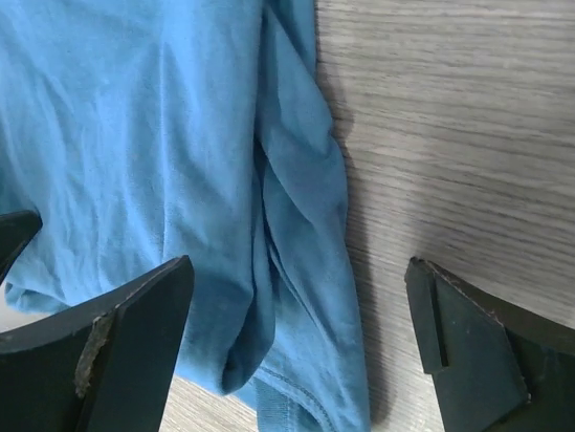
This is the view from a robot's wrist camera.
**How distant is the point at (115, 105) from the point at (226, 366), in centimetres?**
12.2 centimetres

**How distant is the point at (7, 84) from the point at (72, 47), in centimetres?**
5.9 centimetres

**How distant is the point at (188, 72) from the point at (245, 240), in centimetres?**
6.2 centimetres

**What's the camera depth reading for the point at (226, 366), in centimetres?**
16.3 centimetres

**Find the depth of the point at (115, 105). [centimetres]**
18.4 centimetres

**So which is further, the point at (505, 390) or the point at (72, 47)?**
the point at (72, 47)

